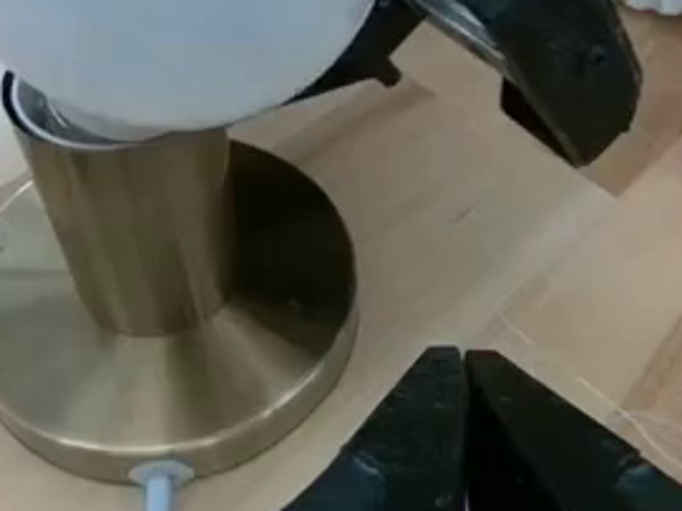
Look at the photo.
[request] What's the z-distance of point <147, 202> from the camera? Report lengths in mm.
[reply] Around 160 mm.
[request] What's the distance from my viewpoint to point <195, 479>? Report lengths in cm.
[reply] Estimated at 18.7 cm.
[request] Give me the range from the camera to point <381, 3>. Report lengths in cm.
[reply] It's 17.6 cm away.
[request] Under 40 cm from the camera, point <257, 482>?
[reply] yes
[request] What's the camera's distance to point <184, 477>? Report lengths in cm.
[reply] 18.4 cm or so.
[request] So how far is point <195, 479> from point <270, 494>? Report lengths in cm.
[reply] 1.8 cm
